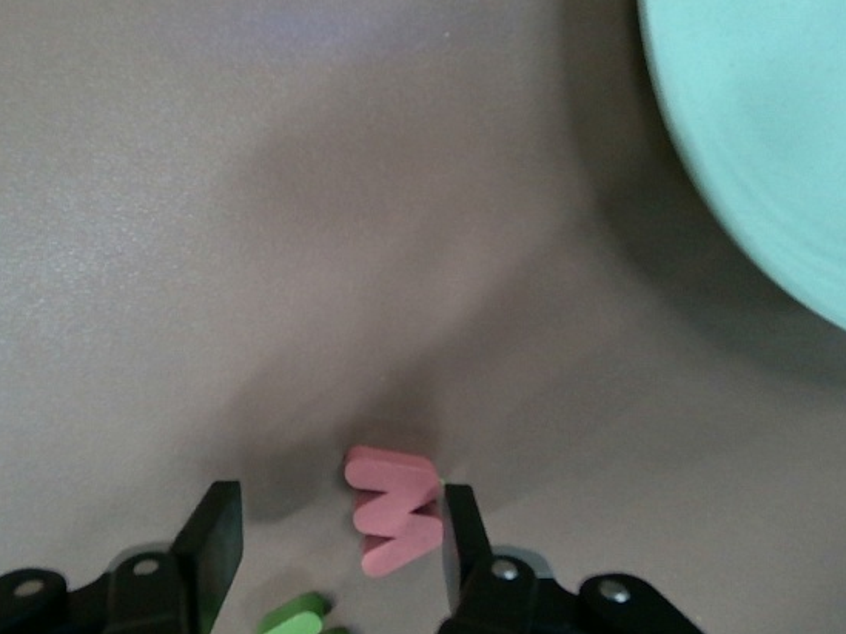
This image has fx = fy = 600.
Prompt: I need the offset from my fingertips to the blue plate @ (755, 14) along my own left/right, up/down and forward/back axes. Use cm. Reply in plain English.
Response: Travel 10.0 centimeters right, 13.0 centimeters up and 0.8 centimeters back.

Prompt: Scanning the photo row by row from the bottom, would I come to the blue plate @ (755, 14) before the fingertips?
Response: No.

